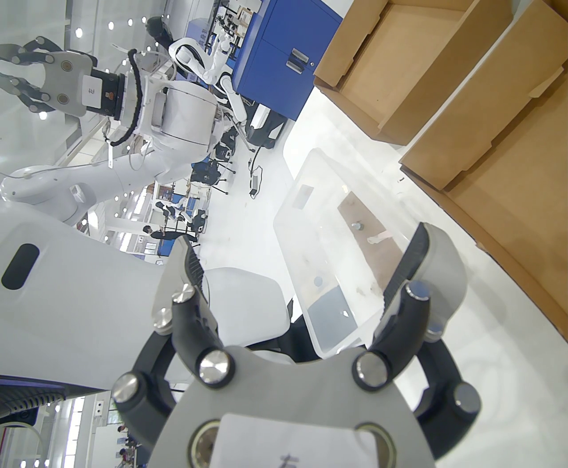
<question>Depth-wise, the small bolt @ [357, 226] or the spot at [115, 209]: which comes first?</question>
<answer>The small bolt @ [357, 226]</answer>
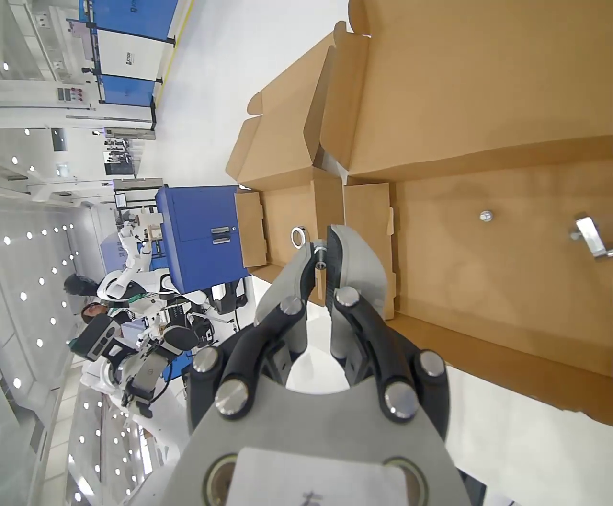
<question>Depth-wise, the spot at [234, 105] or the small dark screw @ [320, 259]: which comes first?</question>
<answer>The small dark screw @ [320, 259]</answer>
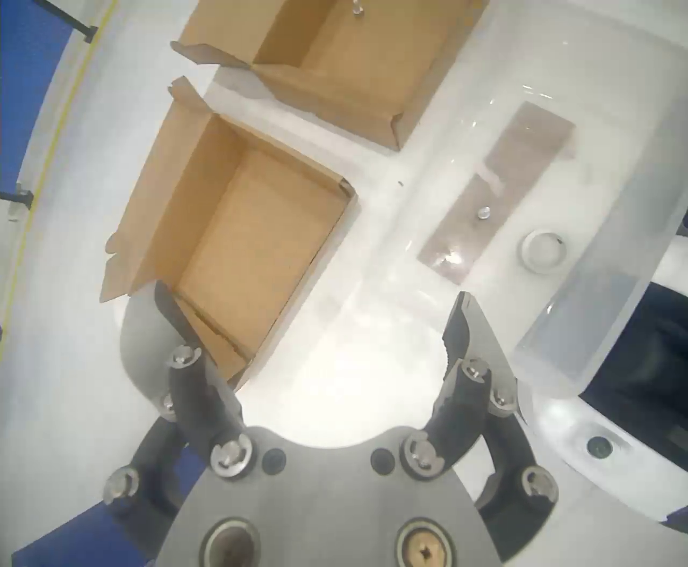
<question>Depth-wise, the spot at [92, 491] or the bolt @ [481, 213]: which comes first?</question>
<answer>The bolt @ [481, 213]</answer>
